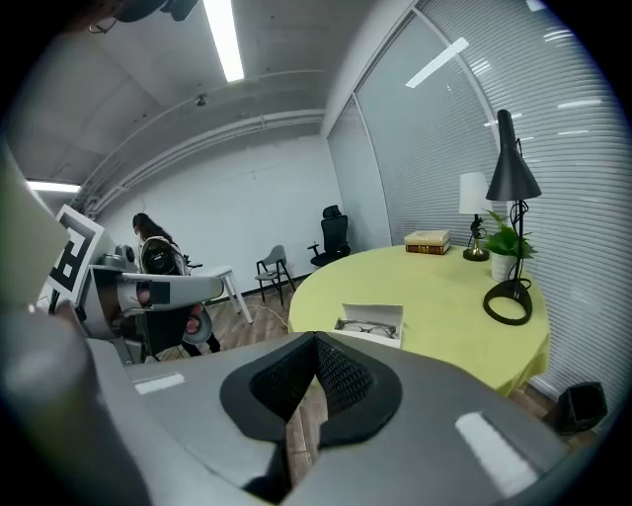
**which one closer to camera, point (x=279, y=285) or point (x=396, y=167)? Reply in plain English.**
Between point (x=279, y=285) and point (x=396, y=167), the lens is nearest to point (x=396, y=167).

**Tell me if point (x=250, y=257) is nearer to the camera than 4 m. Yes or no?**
Yes.

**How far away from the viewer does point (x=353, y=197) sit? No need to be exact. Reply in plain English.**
Point (x=353, y=197) lies at roughly 2.1 m from the camera.

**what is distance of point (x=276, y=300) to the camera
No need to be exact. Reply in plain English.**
Point (x=276, y=300) appears at a camera distance of 2.2 m.

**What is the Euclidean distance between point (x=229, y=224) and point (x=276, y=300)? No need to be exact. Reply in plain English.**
The 3D distance between point (x=229, y=224) and point (x=276, y=300) comes to 1.5 m.

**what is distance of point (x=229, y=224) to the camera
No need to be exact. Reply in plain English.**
The estimated depth of point (x=229, y=224) from the camera is 2.4 m.

